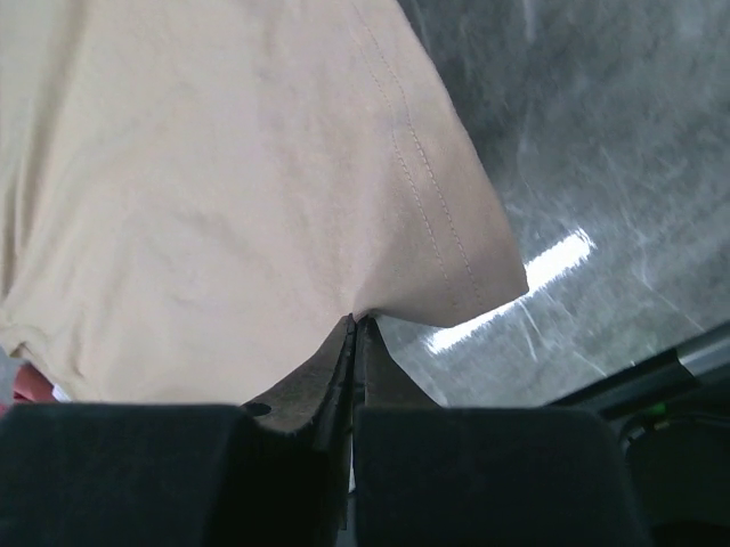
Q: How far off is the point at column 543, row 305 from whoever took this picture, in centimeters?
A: About 21.7 cm.
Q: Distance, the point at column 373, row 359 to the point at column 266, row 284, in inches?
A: About 8.6 in.
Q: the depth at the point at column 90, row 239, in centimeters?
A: About 38.8 cm.
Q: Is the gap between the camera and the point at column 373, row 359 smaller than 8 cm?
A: Nope.
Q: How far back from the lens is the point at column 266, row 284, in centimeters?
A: About 30.7 cm.
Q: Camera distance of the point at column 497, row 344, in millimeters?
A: About 238 mm.
